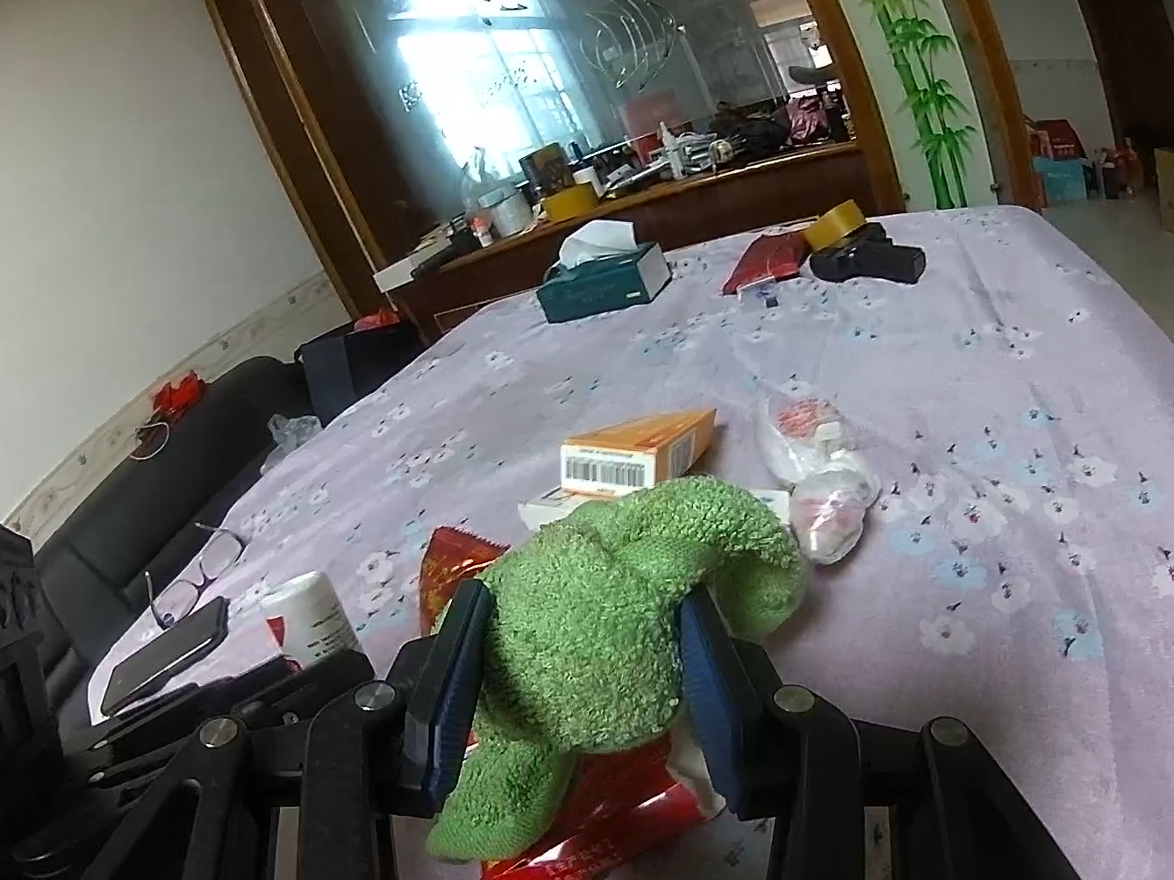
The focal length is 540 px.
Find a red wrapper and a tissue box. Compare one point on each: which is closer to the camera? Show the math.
Red wrapper: at (624, 804), depth ≈ 13.0 cm
Tissue box: at (619, 281), depth ≈ 59.7 cm
Comparison: 13.0 < 59.7
Answer: red wrapper
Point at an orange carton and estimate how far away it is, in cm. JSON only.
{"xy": [643, 451], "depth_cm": 22.8}
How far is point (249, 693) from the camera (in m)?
0.160
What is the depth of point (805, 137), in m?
0.740
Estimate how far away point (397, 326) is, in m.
1.393
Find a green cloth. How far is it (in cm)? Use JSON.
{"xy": [580, 641], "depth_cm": 10.3}
